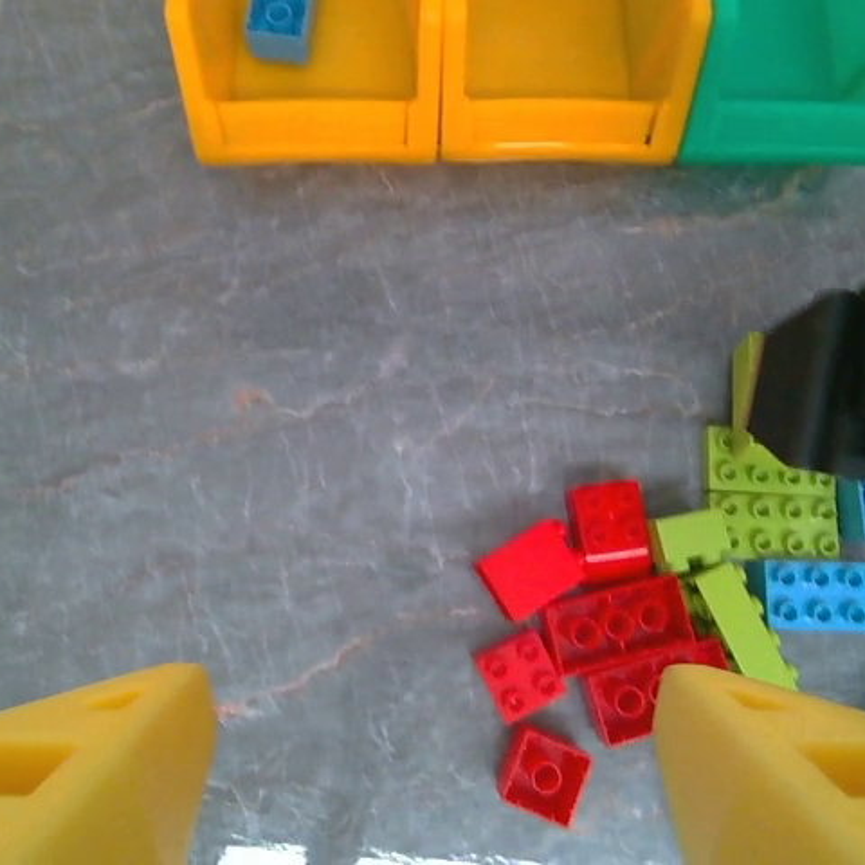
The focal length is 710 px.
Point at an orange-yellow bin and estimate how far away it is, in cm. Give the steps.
Position in the image: (363, 103)
Edges: (181, 81), (440, 81)
Size in pixels = 440 - 181 = 259 px
True size ~ 12.0 cm
Depth = focal length * true size / size in pixels = 710 * 12.0 / 259 = 32.9 cm
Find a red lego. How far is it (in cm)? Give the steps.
Position in the image: (543, 770)
Edges: (506, 759), (580, 790)
Size in pixels = sqrt((580 - 506)**2 + (790 - 759)**2) = 80 px
True size ~ 3.6 cm
Depth = focal length * true size / size in pixels = 710 * 3.6 / 80 = 31.9 cm
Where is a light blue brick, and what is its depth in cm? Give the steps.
Position in the image: (806, 595)
Edges: (823, 629), (825, 563)
Size in pixels = sqrt((825 - 823)**2 + (629 - 563)**2) = 66 px
True size ~ 3.1 cm
Depth = focal length * true size / size in pixels = 710 * 3.1 / 66 = 33.3 cm
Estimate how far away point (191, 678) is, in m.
0.086
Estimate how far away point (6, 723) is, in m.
0.072
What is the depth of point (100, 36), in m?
0.391
